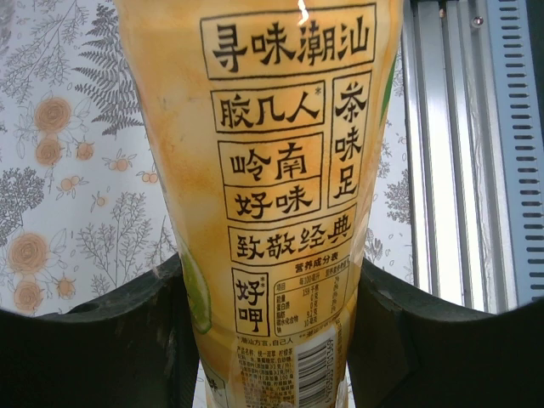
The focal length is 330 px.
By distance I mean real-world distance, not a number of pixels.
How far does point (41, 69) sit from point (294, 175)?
1.384 ft

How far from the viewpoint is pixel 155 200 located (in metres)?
0.33

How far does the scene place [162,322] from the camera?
0.09 meters

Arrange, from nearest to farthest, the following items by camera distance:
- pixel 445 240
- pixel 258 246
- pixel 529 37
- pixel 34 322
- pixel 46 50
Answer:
pixel 34 322
pixel 258 246
pixel 445 240
pixel 529 37
pixel 46 50

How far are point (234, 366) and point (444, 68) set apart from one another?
1.208ft

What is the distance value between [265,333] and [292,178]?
0.04 m

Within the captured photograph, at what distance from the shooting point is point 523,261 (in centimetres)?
30.9

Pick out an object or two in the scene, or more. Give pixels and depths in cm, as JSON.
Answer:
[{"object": "amber bottle", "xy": [281, 170], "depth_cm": 6.0}]

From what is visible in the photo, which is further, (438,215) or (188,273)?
(438,215)

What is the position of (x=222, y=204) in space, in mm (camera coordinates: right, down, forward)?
(-9, 0, 64)

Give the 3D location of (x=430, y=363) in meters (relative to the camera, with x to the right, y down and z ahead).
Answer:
(0.030, 0.029, 0.061)

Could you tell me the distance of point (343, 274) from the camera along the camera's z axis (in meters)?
0.08

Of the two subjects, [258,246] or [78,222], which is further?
[78,222]

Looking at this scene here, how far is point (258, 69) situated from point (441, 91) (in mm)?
352

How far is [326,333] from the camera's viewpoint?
0.09 m

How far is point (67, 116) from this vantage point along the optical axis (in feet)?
1.16

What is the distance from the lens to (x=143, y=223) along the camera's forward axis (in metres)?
0.33

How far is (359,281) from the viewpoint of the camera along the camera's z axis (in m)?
0.10
